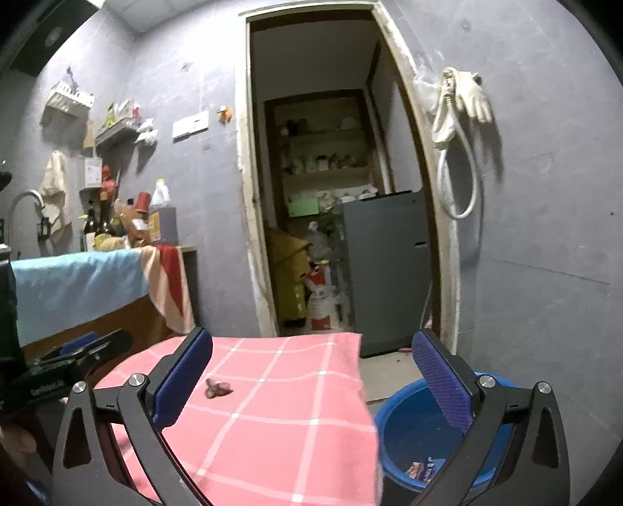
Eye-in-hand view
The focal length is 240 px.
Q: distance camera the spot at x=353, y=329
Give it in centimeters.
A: 125.3 centimeters
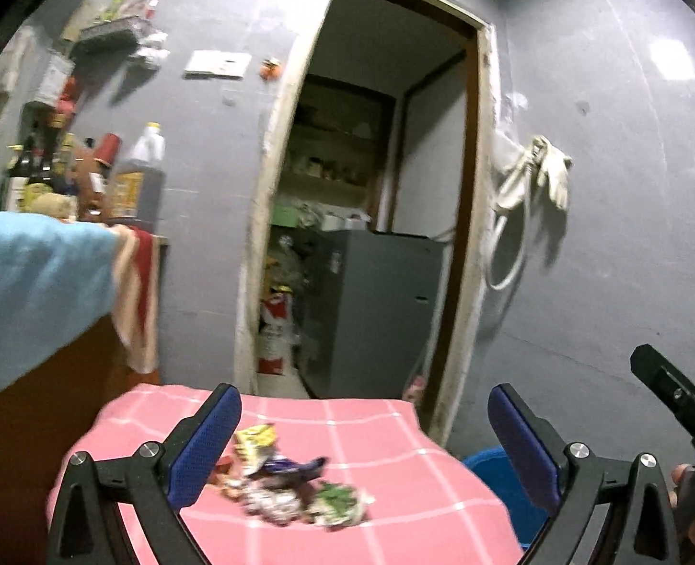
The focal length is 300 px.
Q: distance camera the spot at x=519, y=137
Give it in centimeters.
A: 89.6 centimeters
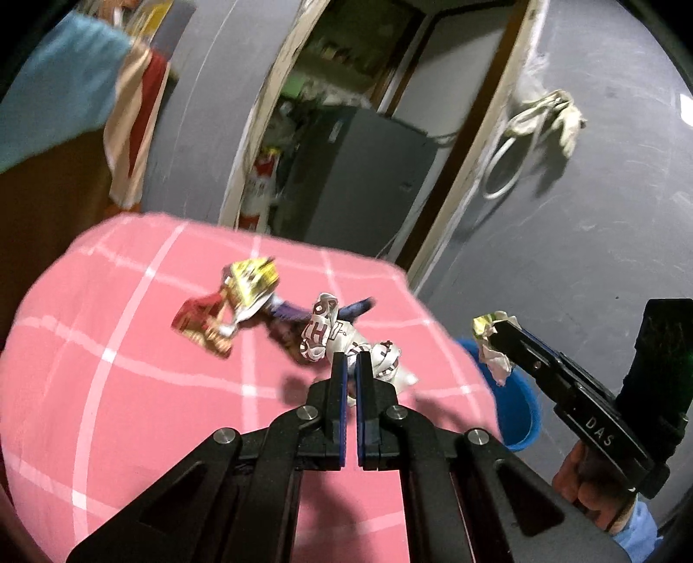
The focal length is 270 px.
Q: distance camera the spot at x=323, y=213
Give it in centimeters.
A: 109.9 centimeters
